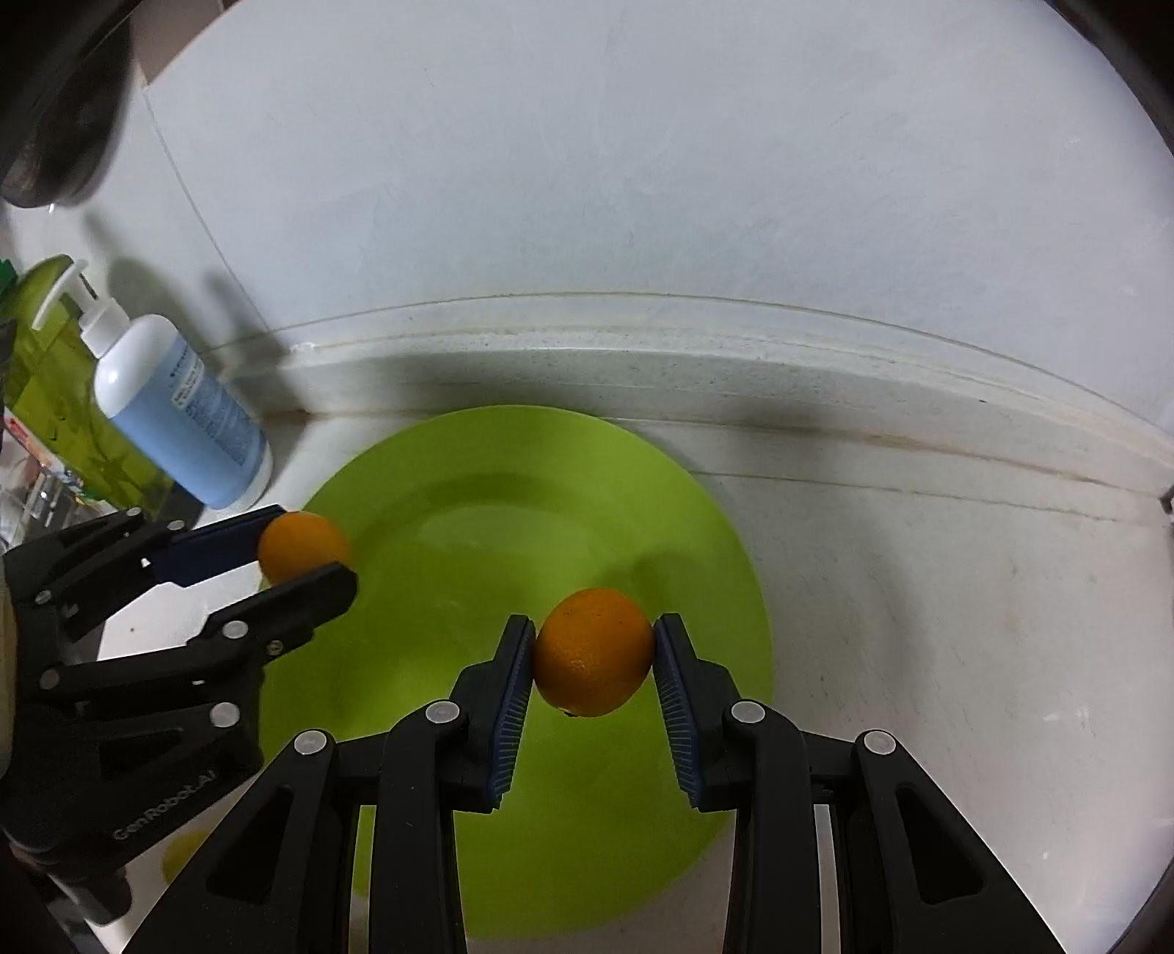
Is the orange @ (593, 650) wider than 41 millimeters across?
No.
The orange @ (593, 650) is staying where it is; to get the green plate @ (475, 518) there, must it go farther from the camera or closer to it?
Closer.
